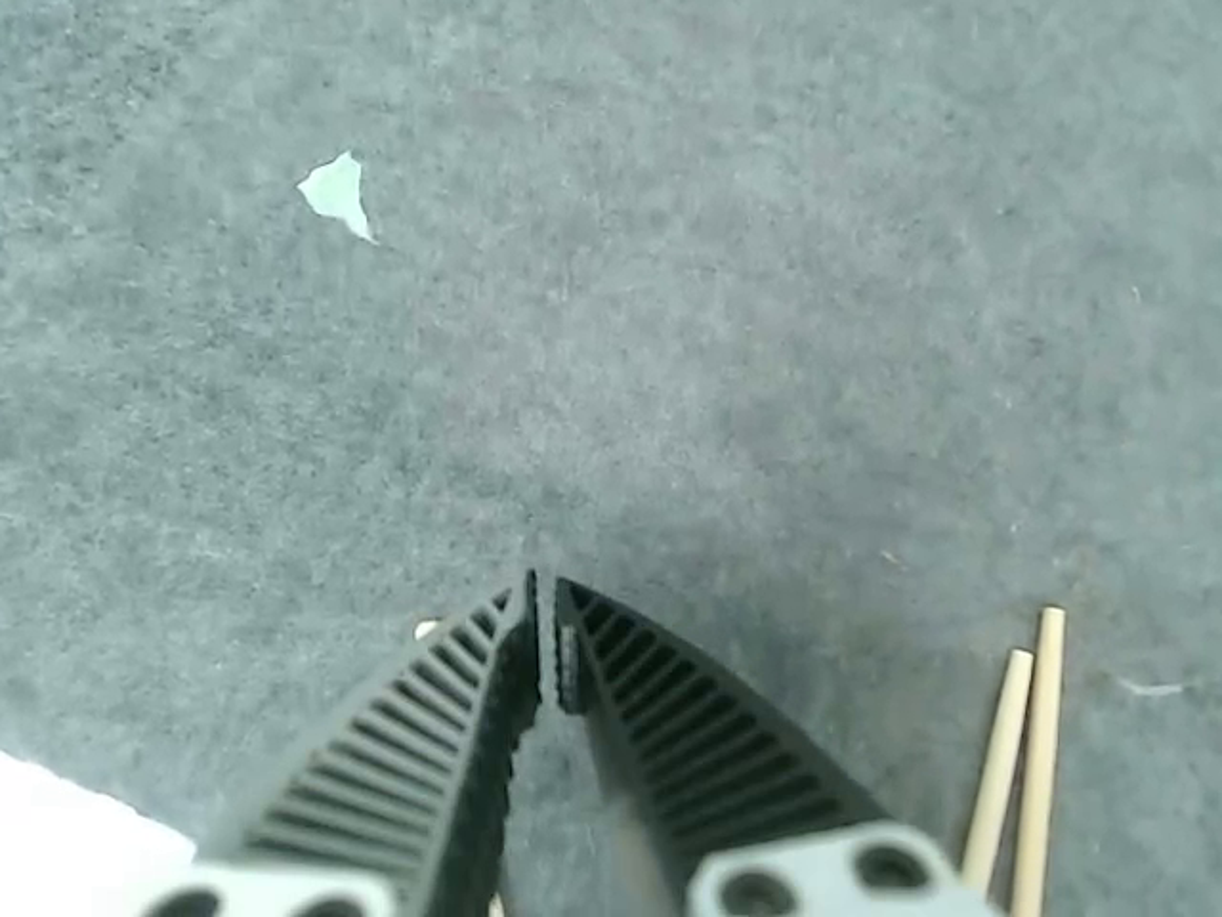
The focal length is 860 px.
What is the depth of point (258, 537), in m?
0.175
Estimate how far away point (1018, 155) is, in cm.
23.8
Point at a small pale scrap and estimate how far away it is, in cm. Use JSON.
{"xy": [329, 190], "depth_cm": 19.7}
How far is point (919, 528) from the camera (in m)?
0.204
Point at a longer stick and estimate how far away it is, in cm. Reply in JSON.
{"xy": [1051, 658], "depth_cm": 19.8}
